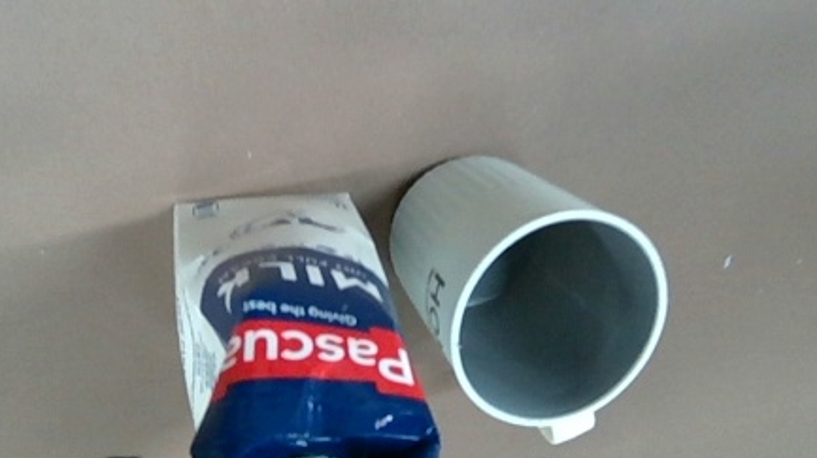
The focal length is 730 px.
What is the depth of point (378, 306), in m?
0.19
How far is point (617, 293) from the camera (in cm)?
28.7
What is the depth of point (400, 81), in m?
0.31
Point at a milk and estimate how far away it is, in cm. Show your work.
Position in the image: (293, 411)
Edge pixels: (196, 439), (439, 432)
Apparent size = sqrt((439 - 196)^2 + (439 - 432)^2) = 243 px
Physical size ≈ 4.9 cm
Distance from the camera = focal length * physical size / apparent size = 730 * 4.9 / 243 = 14.7 cm
